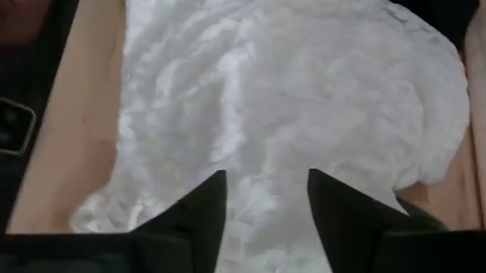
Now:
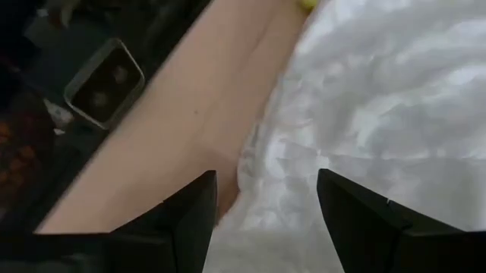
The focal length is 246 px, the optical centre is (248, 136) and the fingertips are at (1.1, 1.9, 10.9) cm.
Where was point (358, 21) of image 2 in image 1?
[155, 19]
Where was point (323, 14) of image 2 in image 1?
[130, 16]
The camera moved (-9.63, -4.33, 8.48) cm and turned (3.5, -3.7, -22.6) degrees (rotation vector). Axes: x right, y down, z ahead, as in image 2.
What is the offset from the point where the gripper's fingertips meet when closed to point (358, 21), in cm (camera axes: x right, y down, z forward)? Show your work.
Match in image 1: (155, 19)
Lens distortion: small
Without the rotation = (155, 19) rotated by (-3.5, 3.7, 22.6) degrees = (221, 16)
Shift in x = 221 − 358 = -137 px
Pixels from centre = 221 − 248 = -27 px
Depth = (focal length × move right − pixels from centre × move ahead) / shift = (246 × (-9.63) − (-27) × 8.48) / (-137) = (-2368.98 − (-228.96)) / (-137) = -2140.02 / (-137) = 15.6 cm
Right of the camera ≈ 7.1 cm
Down from the camera ≈ -7.4 cm
From the fingertips = (right, down, depth) − fingertips = (7.1, -7.4, 15.6) − (1.1, 1.9, 10.9) = (6.0, -9.3, 4.7) cm
Between the fingers? no
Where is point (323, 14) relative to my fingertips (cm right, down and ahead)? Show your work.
Match in image 1: (130, 16)
Lens distortion: small
Without the rotation = (130, 16) rotated by (-3.5, 3.7, 22.6) degrees = (201, 5)
Shift in x = 201 − 323 = -122 px
Pixels from centre = 201 − 248 = -47 px
Depth = (focal length × move right − pixels from centre × move ahead) / shift = (246 × (-9.63) − (-47) × 8.48) / (-122) = (-2368.98 − (-398.56)) / (-122) = -1970.42 / (-122) = 16.2 cm
Right of the camera = (x − centre x) × depth / focal length = (323 − 248) × 16.2 / 246 = 4.9 cm
Down from the camera = (y − centre y) × depth / focal length = (14 − 136) × 16.2 / 246 = -8.0 cm
From the fingertips = (right, down, depth) − fingertips = (4.9, -8.0, 16.2) − (1.1, 1.9, 10.9) = (3.8, -9.9, 5.3) cm
Between the fingers? no
